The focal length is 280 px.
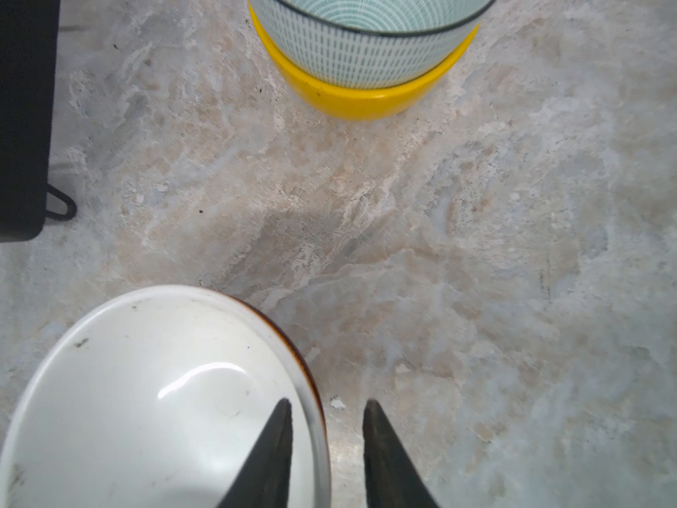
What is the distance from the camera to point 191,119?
18.9 cm

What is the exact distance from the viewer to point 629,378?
0.580 ft

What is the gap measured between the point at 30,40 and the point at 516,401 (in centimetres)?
34.2

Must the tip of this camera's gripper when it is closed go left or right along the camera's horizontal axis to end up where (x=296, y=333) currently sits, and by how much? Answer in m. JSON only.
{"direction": "left", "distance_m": 0.024}

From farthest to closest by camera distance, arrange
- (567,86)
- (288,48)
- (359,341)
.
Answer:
(567,86), (359,341), (288,48)

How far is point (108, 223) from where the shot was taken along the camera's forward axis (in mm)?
181

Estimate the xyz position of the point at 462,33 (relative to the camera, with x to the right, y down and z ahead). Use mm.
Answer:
(46, -76, 107)

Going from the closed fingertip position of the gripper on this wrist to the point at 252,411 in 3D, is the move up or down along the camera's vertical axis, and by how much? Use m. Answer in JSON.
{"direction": "down", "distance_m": 0.019}

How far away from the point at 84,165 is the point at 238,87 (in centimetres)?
11.4

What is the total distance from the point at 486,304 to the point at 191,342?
0.168m

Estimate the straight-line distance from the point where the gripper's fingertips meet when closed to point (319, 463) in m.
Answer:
0.013

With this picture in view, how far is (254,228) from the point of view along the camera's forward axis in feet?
0.600

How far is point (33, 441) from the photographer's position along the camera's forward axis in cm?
10.0

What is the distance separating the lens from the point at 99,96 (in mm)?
190

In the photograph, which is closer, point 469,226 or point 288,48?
point 288,48

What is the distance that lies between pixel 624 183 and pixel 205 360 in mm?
272

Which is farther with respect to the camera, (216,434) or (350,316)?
(350,316)

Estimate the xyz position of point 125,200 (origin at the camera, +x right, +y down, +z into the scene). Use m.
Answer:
(-0.140, -0.033, 0.183)

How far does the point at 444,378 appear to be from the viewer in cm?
17.5

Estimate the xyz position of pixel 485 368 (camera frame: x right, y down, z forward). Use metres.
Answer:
(0.090, 0.065, 0.176)

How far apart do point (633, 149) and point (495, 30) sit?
0.387 ft

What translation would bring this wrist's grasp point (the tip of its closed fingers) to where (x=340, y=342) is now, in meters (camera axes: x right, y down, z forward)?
(0.003, 0.001, 0.081)

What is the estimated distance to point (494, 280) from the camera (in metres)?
0.183

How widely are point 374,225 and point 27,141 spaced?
201 millimetres

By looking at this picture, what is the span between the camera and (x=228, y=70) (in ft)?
0.635

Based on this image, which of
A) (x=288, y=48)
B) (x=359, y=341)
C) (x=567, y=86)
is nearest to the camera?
(x=288, y=48)

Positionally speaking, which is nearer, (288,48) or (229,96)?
(288,48)
